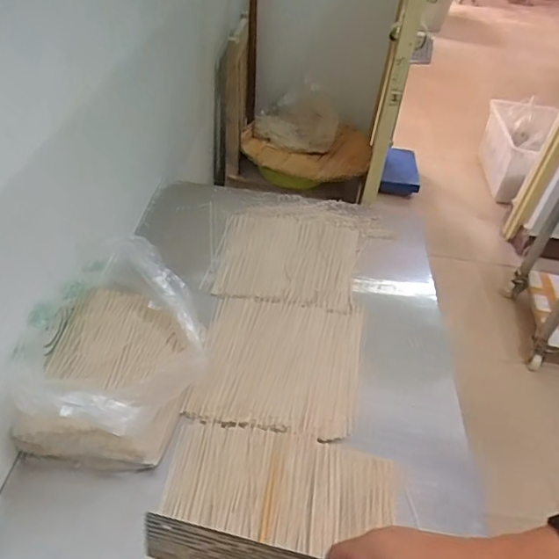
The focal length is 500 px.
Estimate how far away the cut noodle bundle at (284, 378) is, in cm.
78.5
